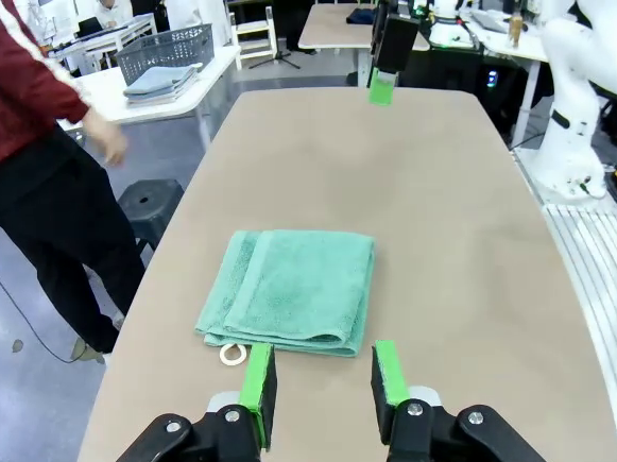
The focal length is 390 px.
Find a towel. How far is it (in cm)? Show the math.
Position in the image: (293, 290)
Edges: (214, 283), (368, 296)
Size in pixels = sqrt((368 - 214)^2 + (296 - 283)^2) = 155 px
Real size: about 19.8 cm
Depth = focal length * real size / size in pixels = 390 * 19.8 / 155 = 49.8 cm
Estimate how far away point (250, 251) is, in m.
0.522
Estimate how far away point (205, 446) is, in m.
0.090
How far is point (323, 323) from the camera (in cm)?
43.8
